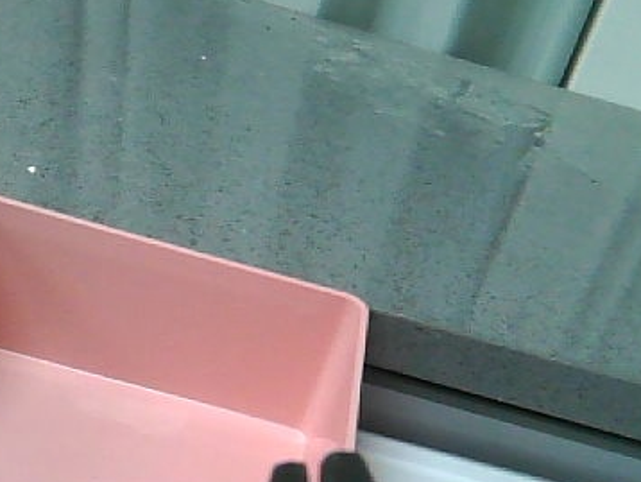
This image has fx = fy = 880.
### Tell me the distance from the viewpoint to the pink bin at (172,296).
~511mm

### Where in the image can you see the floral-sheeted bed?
floral-sheeted bed not found

### what depth is the surface at (265,441) at
~529mm

### I need to know if the surface at (29,479) is closer than 200mm to the camera.
no

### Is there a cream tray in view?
no

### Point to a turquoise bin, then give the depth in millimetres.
can't see any turquoise bin

